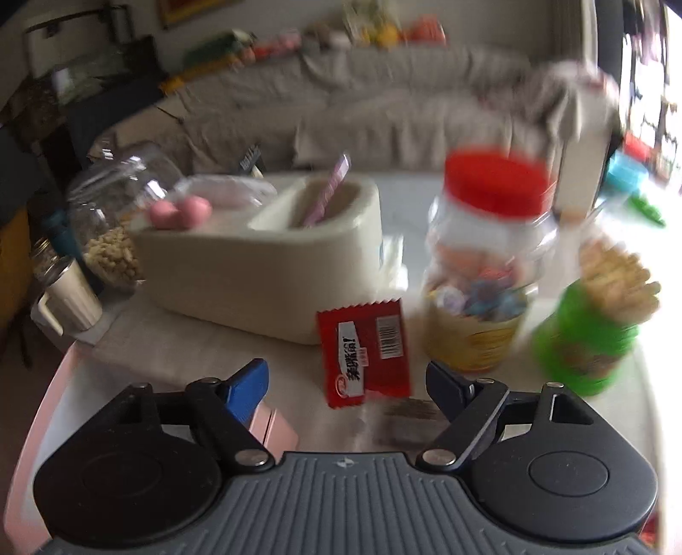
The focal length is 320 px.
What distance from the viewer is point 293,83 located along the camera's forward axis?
5.343 ft

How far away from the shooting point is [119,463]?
42 millimetres

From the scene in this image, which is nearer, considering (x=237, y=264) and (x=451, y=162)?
(x=451, y=162)

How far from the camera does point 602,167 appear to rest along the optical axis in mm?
991

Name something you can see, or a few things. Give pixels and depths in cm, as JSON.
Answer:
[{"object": "red packet", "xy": [365, 348], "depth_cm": 23.3}, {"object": "candy jar", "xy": [486, 273], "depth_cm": 18.2}]

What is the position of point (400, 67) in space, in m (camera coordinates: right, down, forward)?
(0.325, -1.172, 1.464)

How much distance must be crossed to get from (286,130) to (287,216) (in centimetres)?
115.9

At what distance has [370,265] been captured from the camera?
0.26m

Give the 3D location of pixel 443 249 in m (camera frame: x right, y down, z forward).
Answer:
(0.065, -0.018, 0.194)

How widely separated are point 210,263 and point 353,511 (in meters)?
0.22

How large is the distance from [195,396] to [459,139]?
4.204 feet

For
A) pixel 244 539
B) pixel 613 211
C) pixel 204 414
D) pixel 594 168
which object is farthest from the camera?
pixel 594 168

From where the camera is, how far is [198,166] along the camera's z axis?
54.78 inches

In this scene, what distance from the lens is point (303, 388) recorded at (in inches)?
9.35

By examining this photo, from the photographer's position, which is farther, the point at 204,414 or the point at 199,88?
the point at 199,88

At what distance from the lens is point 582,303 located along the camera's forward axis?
6.92 inches

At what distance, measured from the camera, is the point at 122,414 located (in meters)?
0.06

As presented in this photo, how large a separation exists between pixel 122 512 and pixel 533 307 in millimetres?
324
